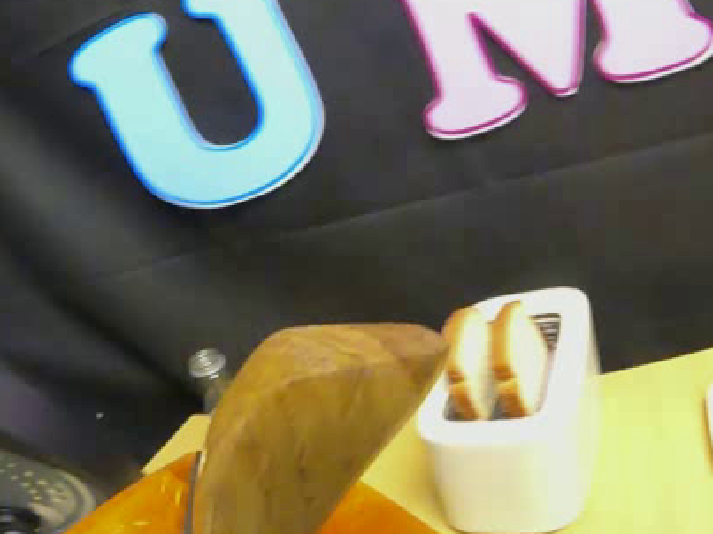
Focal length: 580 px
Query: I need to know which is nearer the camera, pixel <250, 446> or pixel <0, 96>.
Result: Closer: pixel <250, 446>
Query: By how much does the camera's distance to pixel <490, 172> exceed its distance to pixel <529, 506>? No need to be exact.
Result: Looks like 20 cm.
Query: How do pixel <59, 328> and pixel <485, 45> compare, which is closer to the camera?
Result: Pretty sure it's pixel <485, 45>.
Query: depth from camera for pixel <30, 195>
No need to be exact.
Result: About 73 cm from the camera.
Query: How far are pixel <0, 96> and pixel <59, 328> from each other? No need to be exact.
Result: Close to 43 cm.
